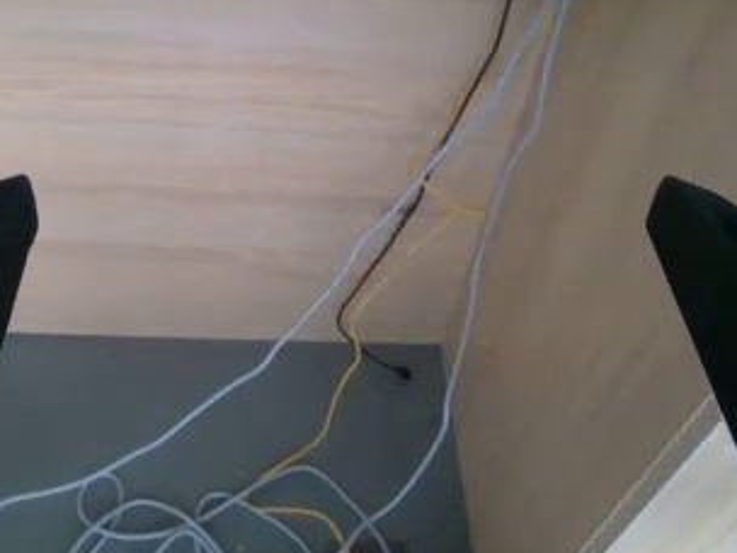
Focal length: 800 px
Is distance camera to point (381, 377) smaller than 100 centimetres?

No.

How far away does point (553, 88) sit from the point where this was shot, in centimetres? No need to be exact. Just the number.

91

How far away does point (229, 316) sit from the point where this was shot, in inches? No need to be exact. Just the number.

50

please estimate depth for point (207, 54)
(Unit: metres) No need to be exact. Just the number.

0.91

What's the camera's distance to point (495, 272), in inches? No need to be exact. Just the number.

43

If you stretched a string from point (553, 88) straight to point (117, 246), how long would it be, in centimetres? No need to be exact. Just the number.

62

